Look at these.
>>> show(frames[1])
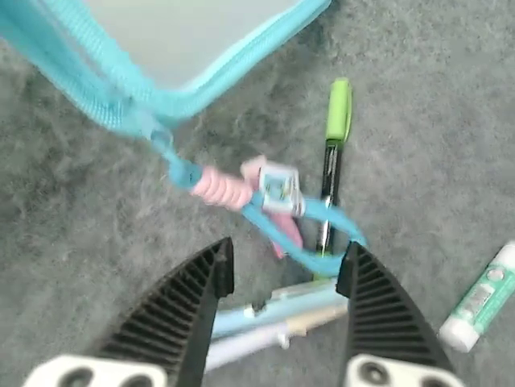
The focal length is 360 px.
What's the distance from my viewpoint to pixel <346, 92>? 0.243 m
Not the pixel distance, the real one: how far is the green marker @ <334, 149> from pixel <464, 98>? 0.116 m
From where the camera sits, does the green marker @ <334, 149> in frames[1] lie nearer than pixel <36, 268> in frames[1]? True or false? false
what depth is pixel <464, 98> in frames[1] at 0.272 m
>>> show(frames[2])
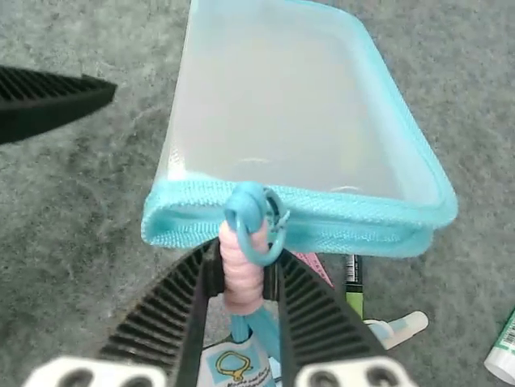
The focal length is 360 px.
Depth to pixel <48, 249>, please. 0.221 m
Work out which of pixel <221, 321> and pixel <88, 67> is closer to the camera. pixel <221, 321>
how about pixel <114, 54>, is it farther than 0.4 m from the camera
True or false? false
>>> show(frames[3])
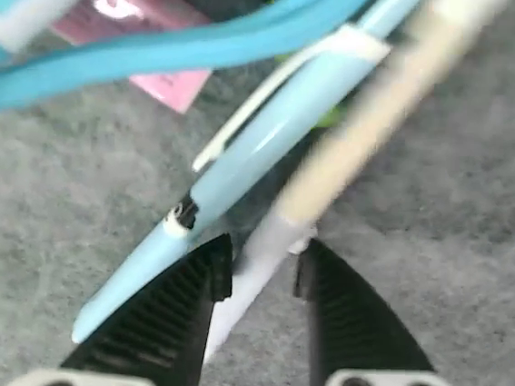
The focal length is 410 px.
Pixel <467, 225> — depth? 0.119 m
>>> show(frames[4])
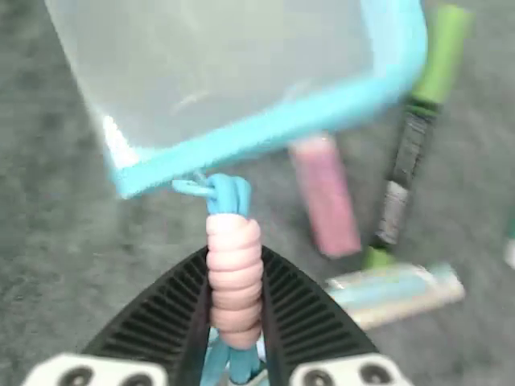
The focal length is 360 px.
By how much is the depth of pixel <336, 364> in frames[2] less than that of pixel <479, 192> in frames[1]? 0.183 m
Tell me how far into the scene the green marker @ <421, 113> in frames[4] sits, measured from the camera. 0.175 m
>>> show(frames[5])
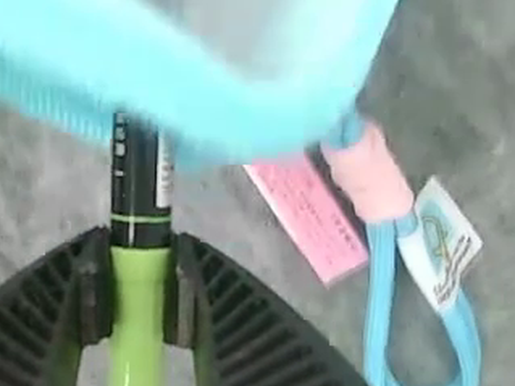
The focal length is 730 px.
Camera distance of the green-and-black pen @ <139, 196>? 0.126 m
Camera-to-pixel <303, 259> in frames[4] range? 0.183 m
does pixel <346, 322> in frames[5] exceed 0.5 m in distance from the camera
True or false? false
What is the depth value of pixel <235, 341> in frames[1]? 0.206 m
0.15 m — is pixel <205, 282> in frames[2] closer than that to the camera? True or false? true
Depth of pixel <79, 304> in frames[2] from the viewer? 0.214 m
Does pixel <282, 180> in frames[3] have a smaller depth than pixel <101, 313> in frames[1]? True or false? true
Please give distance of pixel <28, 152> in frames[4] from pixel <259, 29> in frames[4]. 0.119 m
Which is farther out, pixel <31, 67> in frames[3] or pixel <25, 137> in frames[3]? pixel <25, 137> in frames[3]
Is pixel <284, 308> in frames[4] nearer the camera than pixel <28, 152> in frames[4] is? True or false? true
